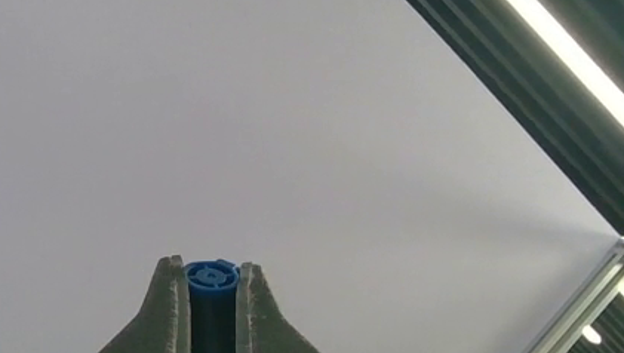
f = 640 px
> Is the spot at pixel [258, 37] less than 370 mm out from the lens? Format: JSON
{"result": false}
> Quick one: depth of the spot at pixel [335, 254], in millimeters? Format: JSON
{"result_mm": 834}
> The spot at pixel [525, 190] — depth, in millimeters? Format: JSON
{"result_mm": 906}
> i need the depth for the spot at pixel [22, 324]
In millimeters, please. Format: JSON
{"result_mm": 729}
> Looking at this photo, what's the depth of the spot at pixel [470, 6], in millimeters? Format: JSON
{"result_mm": 3023}
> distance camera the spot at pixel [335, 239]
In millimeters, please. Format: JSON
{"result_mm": 835}
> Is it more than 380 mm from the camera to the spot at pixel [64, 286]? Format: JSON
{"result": true}
